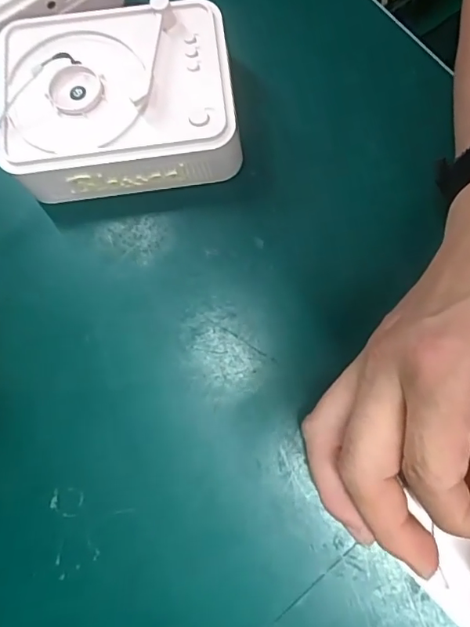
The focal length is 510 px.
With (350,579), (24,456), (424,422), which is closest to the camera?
(424,422)

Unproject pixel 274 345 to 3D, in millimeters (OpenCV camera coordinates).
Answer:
(23, 15, 277)

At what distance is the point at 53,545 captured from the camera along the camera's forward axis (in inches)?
10.76

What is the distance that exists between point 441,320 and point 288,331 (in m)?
0.11

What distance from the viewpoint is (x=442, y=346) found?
172 mm

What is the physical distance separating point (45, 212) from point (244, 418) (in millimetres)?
166

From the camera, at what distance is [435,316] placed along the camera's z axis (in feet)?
0.60

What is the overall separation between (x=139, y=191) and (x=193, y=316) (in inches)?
3.18

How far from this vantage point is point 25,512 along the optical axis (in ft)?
0.91

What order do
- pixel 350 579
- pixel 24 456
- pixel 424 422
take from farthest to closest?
pixel 24 456 → pixel 350 579 → pixel 424 422

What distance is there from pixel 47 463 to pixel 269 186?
19.2cm

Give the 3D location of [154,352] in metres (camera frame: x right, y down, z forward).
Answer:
(-0.041, 0.019, 0.287)

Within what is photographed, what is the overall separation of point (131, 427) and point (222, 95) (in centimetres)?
18.3

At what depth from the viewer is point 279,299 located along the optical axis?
0.28 meters

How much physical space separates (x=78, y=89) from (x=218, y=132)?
0.269ft

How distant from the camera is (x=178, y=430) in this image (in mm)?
278

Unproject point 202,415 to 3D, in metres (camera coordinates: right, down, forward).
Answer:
(-0.015, 0.051, 0.278)

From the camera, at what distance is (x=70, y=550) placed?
0.27 meters

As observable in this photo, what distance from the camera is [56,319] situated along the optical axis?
0.30m

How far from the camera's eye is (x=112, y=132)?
0.27 meters

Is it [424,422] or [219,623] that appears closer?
[424,422]
